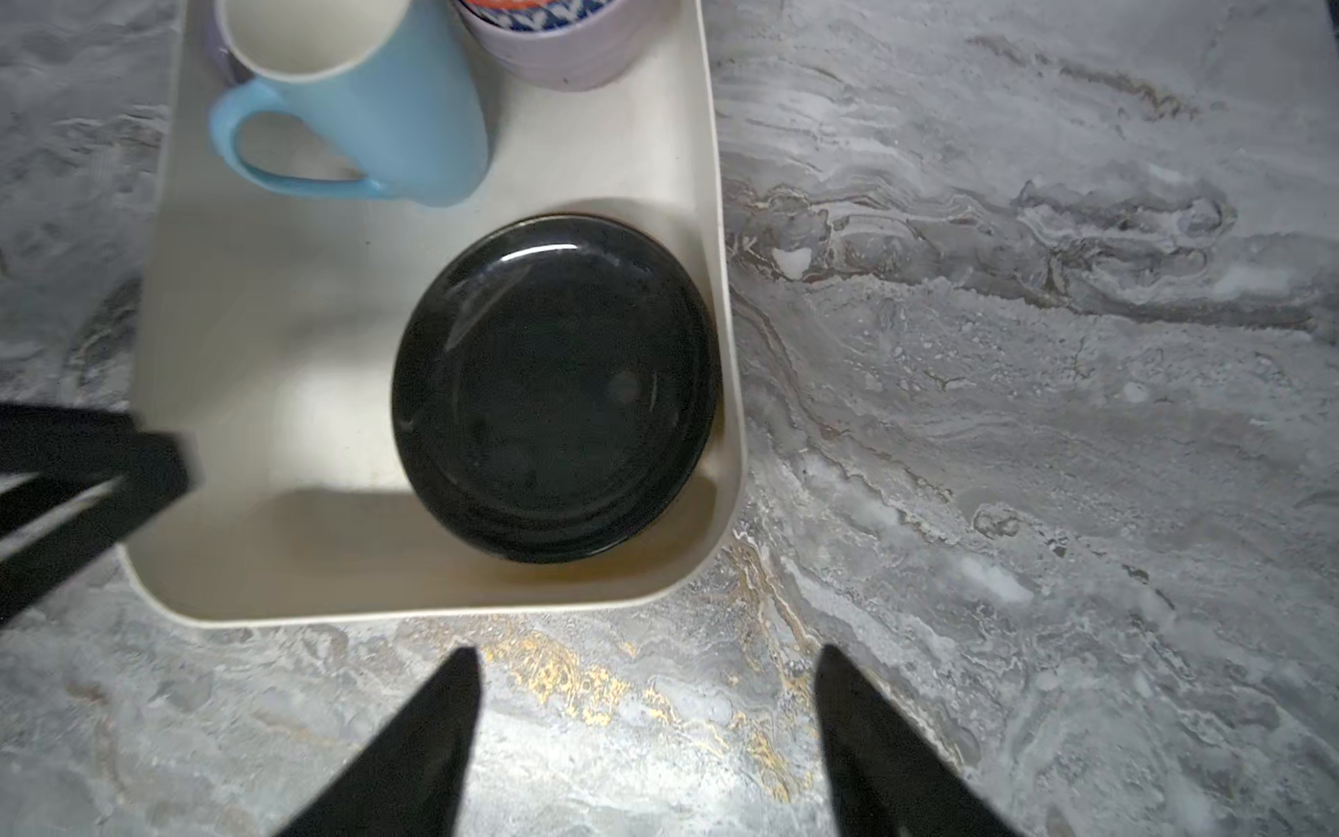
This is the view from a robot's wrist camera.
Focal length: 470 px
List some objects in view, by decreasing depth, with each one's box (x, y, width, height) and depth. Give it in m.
1. white plastic tray: [126, 0, 618, 625], 0.282 m
2. purple bowl: [201, 2, 52, 85], 0.241 m
3. purple bowl: [455, 0, 224, 91], 0.236 m
4. black plate: [392, 215, 328, 347], 0.227 m
5. light blue mug: [209, 0, 279, 206], 0.198 m

